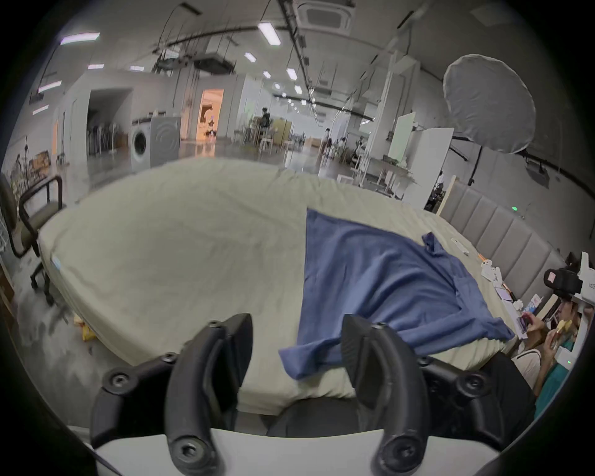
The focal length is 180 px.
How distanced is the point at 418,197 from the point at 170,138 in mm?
4147

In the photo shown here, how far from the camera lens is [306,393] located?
0.465 ft

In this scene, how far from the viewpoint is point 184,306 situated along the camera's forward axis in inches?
7.77

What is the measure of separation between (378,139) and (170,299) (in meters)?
6.516

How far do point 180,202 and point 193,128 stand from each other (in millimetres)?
7849

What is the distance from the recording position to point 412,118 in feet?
9.255

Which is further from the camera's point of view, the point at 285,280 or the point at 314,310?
the point at 285,280

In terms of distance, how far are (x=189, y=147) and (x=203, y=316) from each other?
5.927m

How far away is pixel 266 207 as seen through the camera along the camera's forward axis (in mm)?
502

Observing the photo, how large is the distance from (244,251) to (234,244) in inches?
1.18

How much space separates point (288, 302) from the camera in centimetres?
25.0

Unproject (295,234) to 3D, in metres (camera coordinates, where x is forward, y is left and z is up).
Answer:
(0.412, 0.005, 0.010)

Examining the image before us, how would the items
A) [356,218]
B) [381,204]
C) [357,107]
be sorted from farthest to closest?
[357,107]
[381,204]
[356,218]

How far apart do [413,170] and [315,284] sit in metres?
3.939

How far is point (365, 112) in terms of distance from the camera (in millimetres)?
5966

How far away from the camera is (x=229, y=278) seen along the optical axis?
10.34 inches

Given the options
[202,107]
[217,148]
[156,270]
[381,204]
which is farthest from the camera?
[202,107]

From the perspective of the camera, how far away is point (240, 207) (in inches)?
18.50

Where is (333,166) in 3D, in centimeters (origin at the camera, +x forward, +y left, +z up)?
(528.3, -114.6, 231.1)

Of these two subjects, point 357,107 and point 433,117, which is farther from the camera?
point 357,107

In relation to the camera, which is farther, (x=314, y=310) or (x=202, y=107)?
(x=202, y=107)

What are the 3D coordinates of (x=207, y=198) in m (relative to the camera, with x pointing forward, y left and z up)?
(0.476, 0.269, 0.119)

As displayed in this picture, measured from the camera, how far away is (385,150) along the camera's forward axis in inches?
198.11
